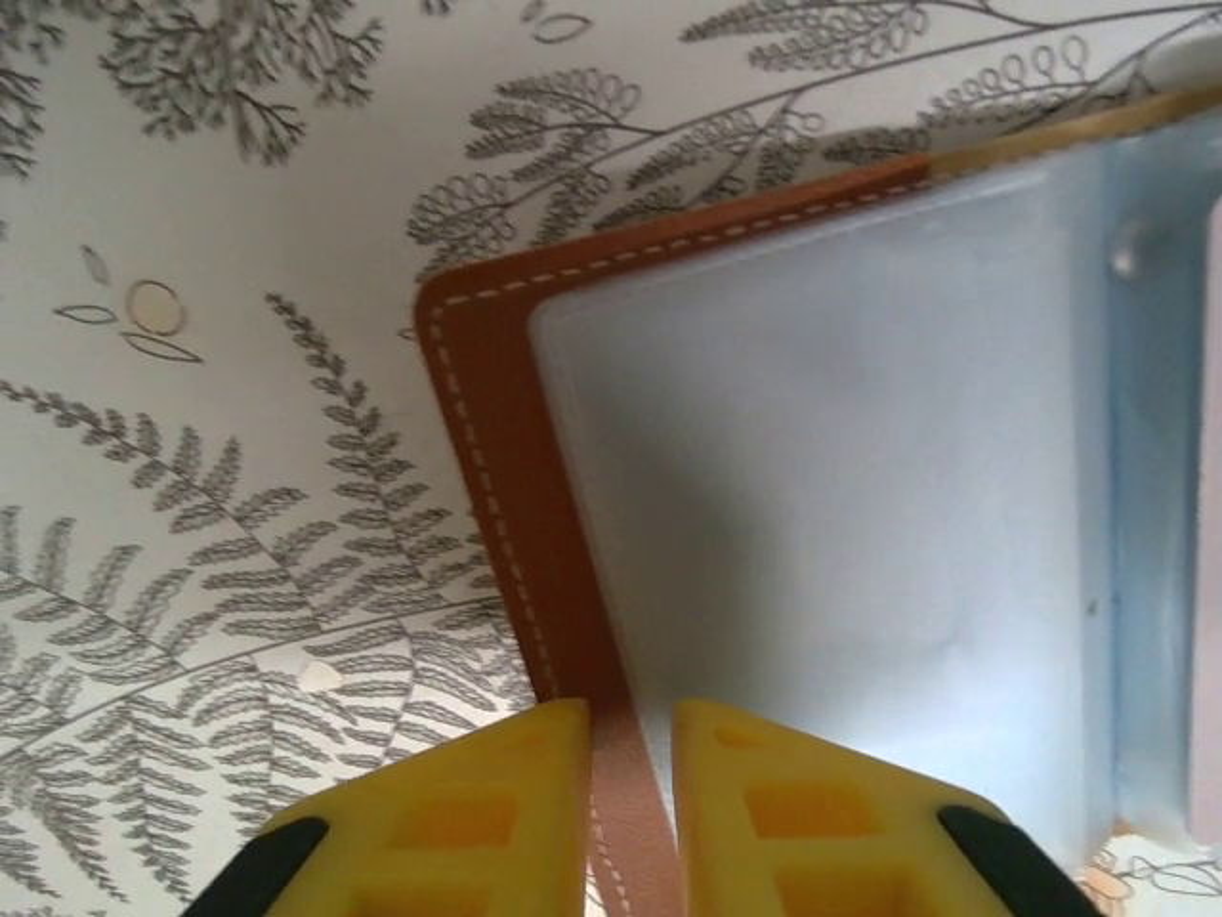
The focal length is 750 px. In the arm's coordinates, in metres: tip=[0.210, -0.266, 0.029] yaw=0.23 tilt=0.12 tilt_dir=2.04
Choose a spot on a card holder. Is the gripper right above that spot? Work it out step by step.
Card holder: at (846, 476)
Where the gripper would land: (632, 693)
Error right in the image ≈ 0.027 m
Error up in the image ≈ 0.030 m
Image right, in the arm's axes = (cos(yaw), sin(yaw)) = (cos(0.23), sin(0.23)) = (0.974, 0.228)
Image up, in the arm's axes = (-sin(yaw), cos(yaw)) = (-0.228, 0.974)
Move = error right · image right + error up · image up = 0.027 · (0.974, 0.228) + 0.030 · (-0.228, 0.974) = (0.019, 0.035) m
Target = tip + move = (0.210, -0.266) + (0.019, 0.035) = (0.229, -0.231) m
Distance to move = √(0.019² + 0.035²) = 0.040 m
Lined up (within 0.02 m)? 0.040 ≥ 0.02, so no
